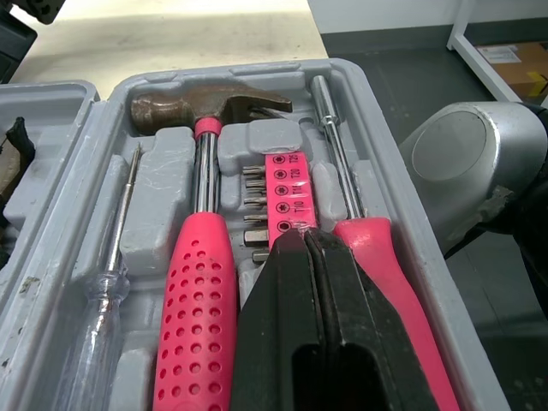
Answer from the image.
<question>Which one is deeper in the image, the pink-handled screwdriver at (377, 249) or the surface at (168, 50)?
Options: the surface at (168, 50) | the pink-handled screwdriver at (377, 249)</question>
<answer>the surface at (168, 50)</answer>
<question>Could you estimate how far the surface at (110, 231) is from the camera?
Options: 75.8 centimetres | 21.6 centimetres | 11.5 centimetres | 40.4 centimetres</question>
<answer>11.5 centimetres</answer>
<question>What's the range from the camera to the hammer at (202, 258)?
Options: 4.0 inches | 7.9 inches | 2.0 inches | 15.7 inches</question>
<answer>4.0 inches</answer>
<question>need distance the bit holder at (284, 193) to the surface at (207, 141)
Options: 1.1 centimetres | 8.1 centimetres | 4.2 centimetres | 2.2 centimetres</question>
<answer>4.2 centimetres</answer>
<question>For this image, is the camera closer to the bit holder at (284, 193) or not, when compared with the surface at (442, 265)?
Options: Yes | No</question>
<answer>No</answer>
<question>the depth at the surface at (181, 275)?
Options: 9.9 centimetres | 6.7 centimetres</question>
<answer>9.9 centimetres</answer>
